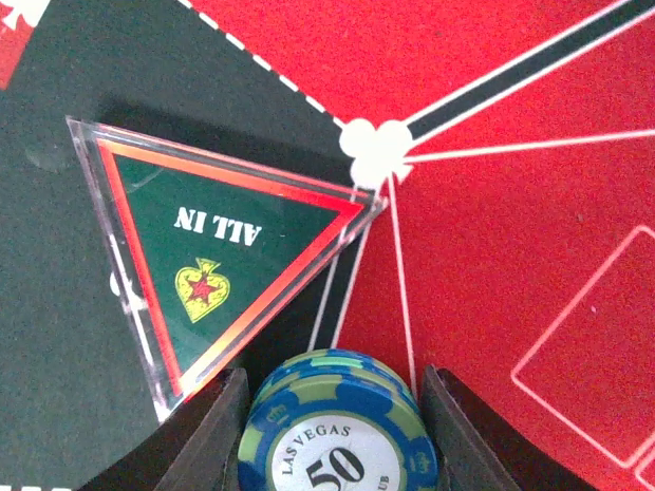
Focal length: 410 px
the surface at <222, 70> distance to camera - 9.3 cm
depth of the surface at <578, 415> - 9.5 cm
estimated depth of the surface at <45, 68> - 9.5 cm
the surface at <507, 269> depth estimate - 9.3 cm
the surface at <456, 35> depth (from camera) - 9.0 cm
